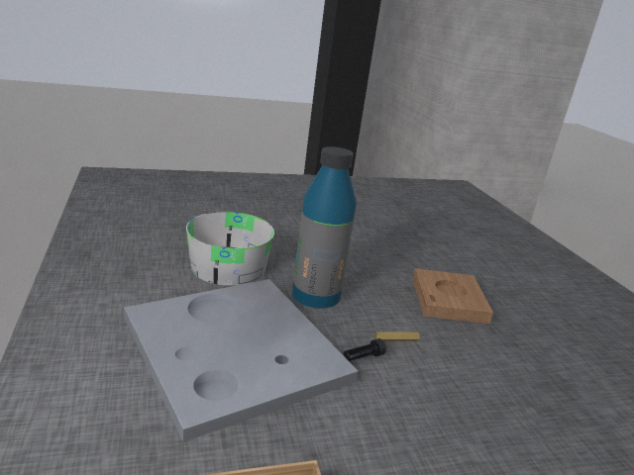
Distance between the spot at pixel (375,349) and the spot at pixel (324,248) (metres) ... 0.11
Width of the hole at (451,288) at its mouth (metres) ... 0.04
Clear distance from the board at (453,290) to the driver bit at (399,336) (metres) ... 0.04
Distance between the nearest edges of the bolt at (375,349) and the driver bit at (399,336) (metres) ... 0.01
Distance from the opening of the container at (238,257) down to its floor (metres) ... 0.04
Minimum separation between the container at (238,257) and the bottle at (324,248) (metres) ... 0.03
